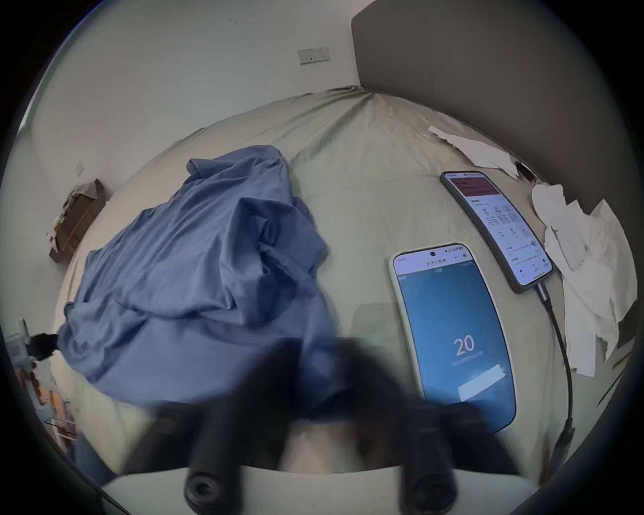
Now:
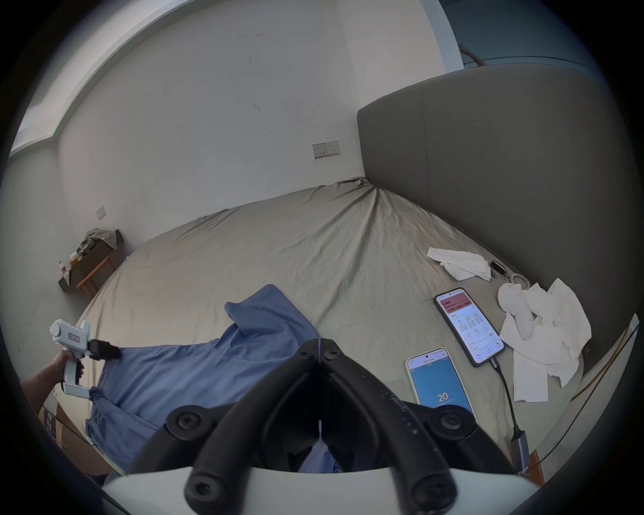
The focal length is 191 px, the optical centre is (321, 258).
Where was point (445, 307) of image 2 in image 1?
[459, 188]
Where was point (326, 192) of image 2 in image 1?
[311, 96]
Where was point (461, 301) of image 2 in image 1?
[483, 187]
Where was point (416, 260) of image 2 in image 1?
[413, 138]
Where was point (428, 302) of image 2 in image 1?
[432, 179]
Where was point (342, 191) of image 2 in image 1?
[330, 94]
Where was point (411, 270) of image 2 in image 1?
[405, 145]
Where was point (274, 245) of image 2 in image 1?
[236, 139]
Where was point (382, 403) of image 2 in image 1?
on the gripper
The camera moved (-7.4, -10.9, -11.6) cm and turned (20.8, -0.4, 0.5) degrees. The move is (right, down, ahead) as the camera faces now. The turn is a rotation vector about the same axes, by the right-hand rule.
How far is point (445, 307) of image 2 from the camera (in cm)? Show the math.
Match in image 1: (459, 188)
Lens distortion: too large to triangulate
Depth ≈ 30.4 cm
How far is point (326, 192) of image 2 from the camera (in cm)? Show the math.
Match in image 1: (311, 96)
Lens distortion: too large to triangulate
Depth ≈ 111.1 cm
